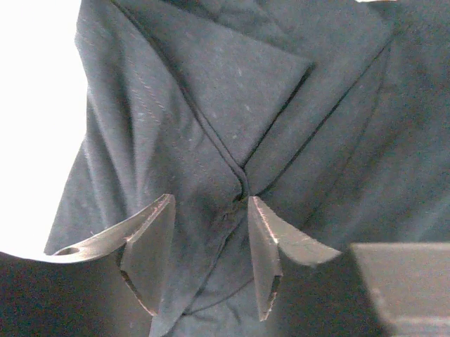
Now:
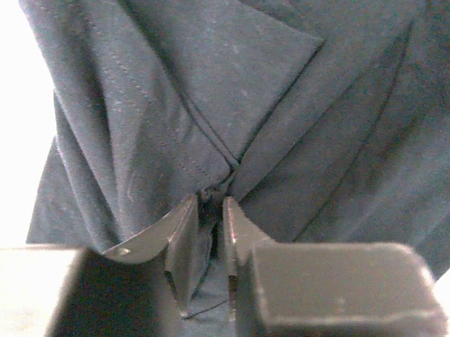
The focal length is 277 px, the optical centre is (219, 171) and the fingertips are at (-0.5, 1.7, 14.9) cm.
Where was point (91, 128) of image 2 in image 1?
[118, 135]
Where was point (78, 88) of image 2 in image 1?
[111, 103]
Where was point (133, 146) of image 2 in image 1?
[152, 150]
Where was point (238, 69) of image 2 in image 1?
[241, 88]
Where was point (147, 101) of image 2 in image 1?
[164, 114]
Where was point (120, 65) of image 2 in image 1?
[145, 85]
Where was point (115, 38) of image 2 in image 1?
[142, 65]
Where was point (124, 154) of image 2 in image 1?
[143, 156]
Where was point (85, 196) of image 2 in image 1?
[104, 192]
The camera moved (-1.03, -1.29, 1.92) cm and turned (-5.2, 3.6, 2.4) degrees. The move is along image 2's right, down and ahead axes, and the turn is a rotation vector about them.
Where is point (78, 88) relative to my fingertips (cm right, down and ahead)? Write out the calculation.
Match in image 1: (111, 103)
Lens distortion: too large to triangulate
Estimated depth ~ 13.2 cm
Right of the camera = (x - centre x) * depth / focal length = (78 - 219) * 13.2 / 277 = -6.7 cm
Down from the camera = (y - centre y) * depth / focal length = (88 - 171) * 13.2 / 277 = -4.0 cm
From the fingertips = (right, down, depth) - fingertips = (-6.7, -4.0, 13.2) - (-0.5, 1.7, 14.9) = (-6.2, -5.7, -1.7) cm
Would the fingertips close on that exact spot? no
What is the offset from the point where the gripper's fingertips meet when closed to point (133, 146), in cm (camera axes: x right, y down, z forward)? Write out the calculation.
Match in image 1: (152, 150)
Lens distortion: small
Without the rotation = (152, 150) rotated by (5.2, -3.6, -2.4) degrees = (131, 127)
Disparity in y = 127 - 146 = -19 px
Pixels from centre = 127 - 171 = -44 px
Depth = (focal length * move down - pixels from centre * move ahead) / disparity = (277 * (-1.29) - (-44) * 1.92) / (-19) = (-357.33 - (-84.48)) / (-19) = -272.85 / (-19) = 14.4 cm
Right of the camera = (x - centre x) * depth / focal length = (133 - 219) * 14.4 / 277 = -4.5 cm
Down from the camera = (y - centre y) * depth / focal length = (146 - 171) * 14.4 / 277 = -1.3 cm
From the fingertips = (right, down, depth) - fingertips = (-4.5, -1.3, 14.4) - (-0.5, 1.7, 14.9) = (-4.0, -3.0, -0.5) cm
Would the fingertips close on that exact spot? no
